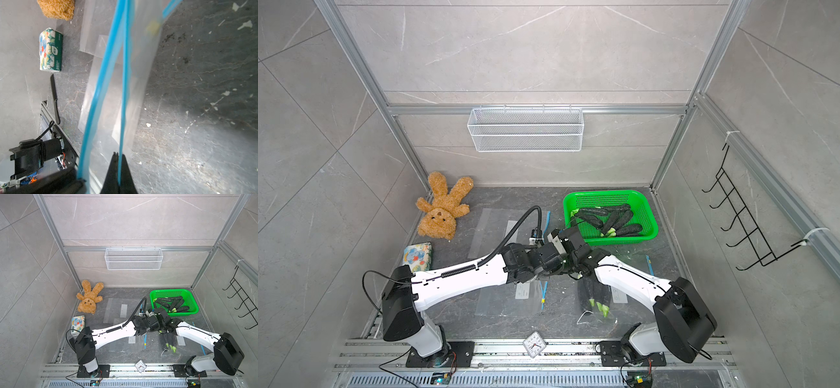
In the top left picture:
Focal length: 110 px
> Camera-to-black comb at (54,99) range?
A) 44.4 cm B) 80.6 cm
A)
> Between point (225,151) and the black comb at (54,99), how far is it?
A) 38.1 cm B) 53.7 cm C) 27.0 cm
B)
> how far between point (243,15) and point (12,107)
A) 151.0 cm B) 77.8 cm C) 40.1 cm D) 20.6 cm
B)
> When you look at this photo, can you tell me which of the two, point (26,23) or point (87,17), is positioned farther away from the camera that took it?
A) point (26,23) B) point (87,17)
A)
> From where this photo was taken, how far away is point (225,151)?
A) 3.9 cm B) 14.2 cm C) 9.2 cm D) 6.0 cm
B)
> Which is nearer to the camera, would you say: point (12,107) or point (226,177)?
A) point (12,107) B) point (226,177)
B)
> Kindly provide the distance between point (26,23) and point (168,107).
A) 63.9 cm B) 16.2 cm C) 32.2 cm
A)
